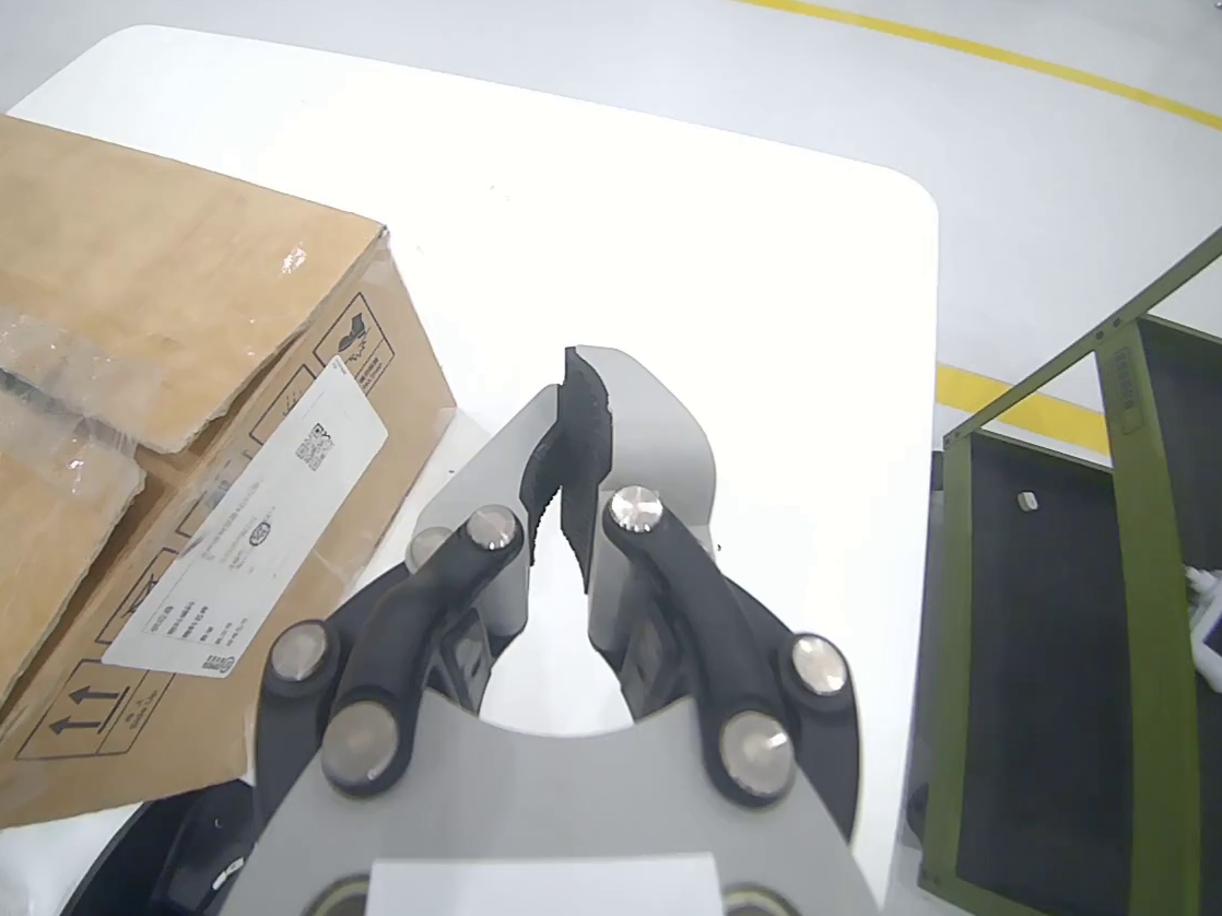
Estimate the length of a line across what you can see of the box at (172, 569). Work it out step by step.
Physical size ≈ 27.7 cm
Endpoints: (172, 162), (172, 793)
Size in pixels = 793 - 162 = 631 px
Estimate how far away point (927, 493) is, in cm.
32.0
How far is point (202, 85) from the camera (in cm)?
56.6
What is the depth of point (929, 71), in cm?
158.0
